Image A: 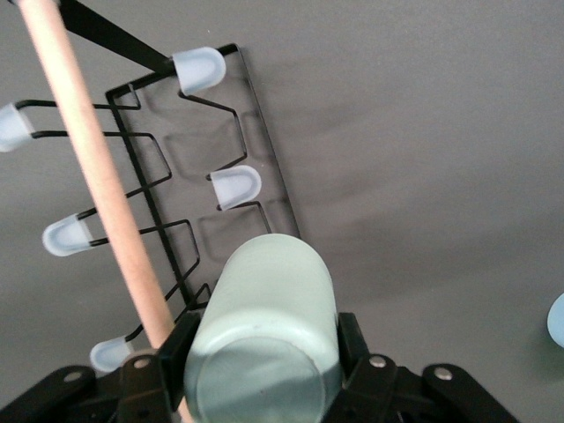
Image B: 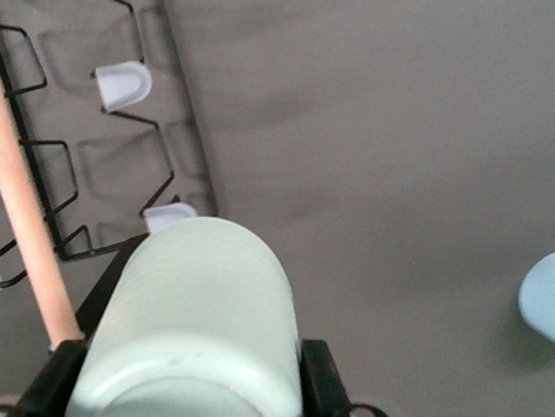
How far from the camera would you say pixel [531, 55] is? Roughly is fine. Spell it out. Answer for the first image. Twelve inches.
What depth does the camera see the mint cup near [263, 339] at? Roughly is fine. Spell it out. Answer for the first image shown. Five inches.
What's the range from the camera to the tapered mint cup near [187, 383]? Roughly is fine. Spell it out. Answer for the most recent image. Five inches.
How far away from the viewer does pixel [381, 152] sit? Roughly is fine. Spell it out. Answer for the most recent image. Sixteen inches.
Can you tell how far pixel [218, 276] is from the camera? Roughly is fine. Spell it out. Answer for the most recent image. Six inches.
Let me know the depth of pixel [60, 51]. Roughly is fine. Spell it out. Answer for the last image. Fifteen inches.
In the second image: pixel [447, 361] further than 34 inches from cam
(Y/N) N.
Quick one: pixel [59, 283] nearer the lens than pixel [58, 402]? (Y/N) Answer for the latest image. N.
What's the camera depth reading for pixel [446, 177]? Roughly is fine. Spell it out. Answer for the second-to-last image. Thirteen inches.
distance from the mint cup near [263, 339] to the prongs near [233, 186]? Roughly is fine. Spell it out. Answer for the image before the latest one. Three inches.
